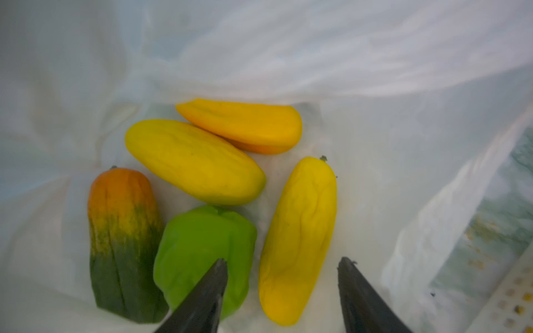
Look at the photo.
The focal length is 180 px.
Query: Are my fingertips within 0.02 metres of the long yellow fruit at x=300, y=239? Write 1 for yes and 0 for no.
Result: 0
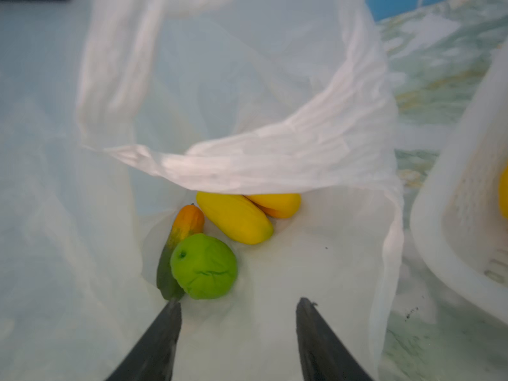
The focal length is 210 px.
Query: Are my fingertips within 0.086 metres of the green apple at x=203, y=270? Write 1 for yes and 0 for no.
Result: 0
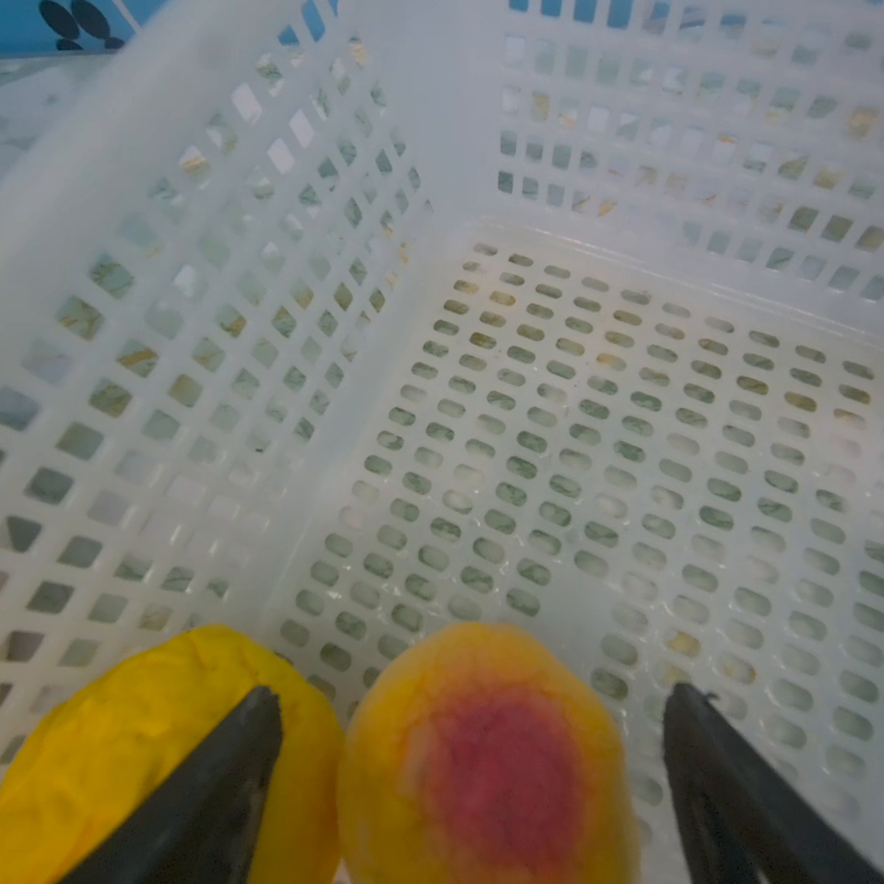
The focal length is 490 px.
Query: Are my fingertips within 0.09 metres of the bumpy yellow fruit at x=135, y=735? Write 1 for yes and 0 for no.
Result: 1
